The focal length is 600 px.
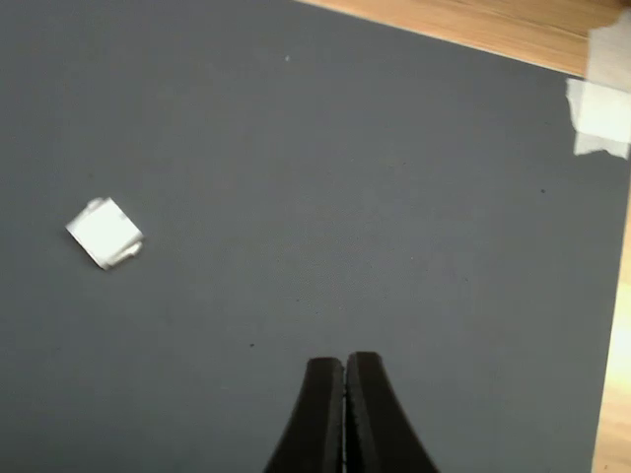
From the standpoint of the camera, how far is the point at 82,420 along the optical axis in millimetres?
273

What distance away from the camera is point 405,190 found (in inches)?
12.29

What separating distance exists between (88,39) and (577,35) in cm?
26.7

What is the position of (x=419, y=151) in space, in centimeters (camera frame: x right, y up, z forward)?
(5.5, 4.5, 31.8)

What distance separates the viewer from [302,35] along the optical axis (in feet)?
1.07

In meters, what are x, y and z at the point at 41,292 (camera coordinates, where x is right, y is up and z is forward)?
(-0.128, -0.026, 0.283)

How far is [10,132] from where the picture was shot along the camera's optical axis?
0.30 metres

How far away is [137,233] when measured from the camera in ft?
0.93

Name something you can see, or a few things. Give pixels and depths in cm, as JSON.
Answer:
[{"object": "white terminal", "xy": [105, 234], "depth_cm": 28.1}]

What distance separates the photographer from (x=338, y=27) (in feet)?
1.08

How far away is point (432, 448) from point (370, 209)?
0.394 ft

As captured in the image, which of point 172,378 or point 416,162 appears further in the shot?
point 416,162

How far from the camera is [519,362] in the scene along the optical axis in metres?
0.30

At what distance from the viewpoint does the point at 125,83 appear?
0.31 meters

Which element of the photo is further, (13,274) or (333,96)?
(333,96)

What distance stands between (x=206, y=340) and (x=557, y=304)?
0.18 m
